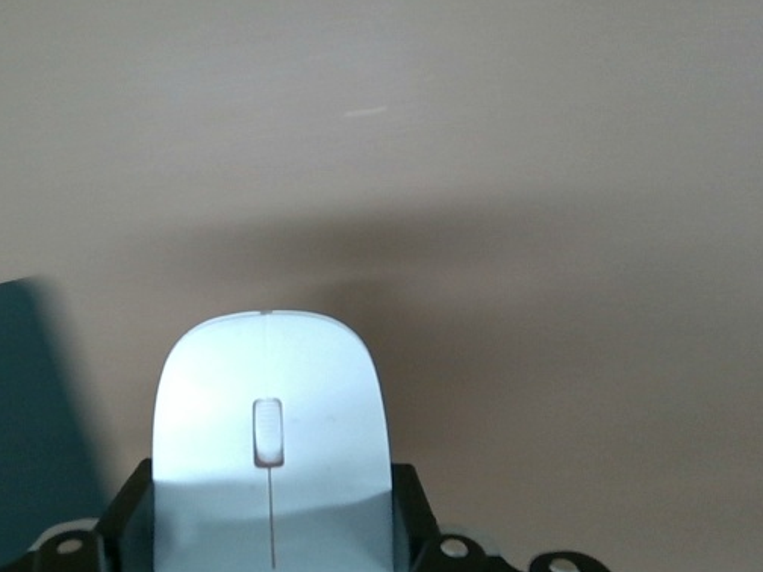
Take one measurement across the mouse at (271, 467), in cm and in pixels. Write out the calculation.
Actual span ≈ 5.6 cm
Opposite edges: (153, 470), (390, 465)
Span in the image = √((390 - 153)² + (470 - 465)²) = 237 px
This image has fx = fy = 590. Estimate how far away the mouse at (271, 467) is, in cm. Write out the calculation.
Depth = focal length × actual span / span in the image = 590 × 5.6 / 237 = 13.9 cm
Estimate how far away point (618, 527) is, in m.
0.299
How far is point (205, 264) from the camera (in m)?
0.278
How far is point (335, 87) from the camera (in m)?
0.260
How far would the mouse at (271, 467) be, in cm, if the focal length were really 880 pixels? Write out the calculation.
Depth = focal length × actual span / span in the image = 880 × 5.6 / 237 = 20.8 cm
